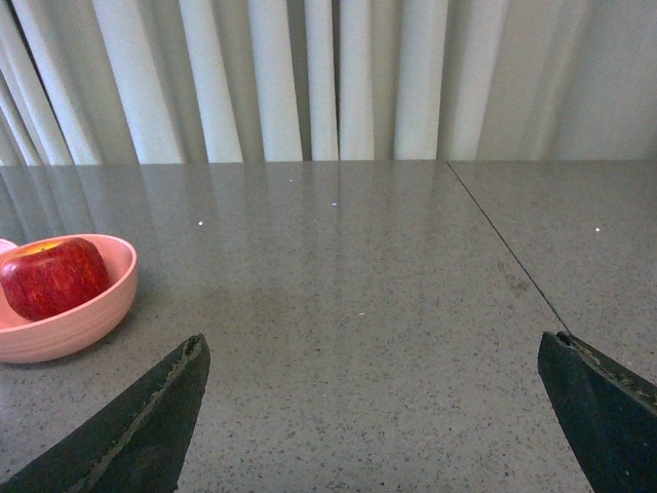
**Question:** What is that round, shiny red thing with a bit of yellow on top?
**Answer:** It looks like a red apple.

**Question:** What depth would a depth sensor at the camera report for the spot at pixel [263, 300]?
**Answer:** It's about 15.1 inches away.

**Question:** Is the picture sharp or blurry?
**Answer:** Mostly sharp and evenly lit

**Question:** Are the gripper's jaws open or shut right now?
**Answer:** The gripper is open, with its two dark jaws spread wide apart.

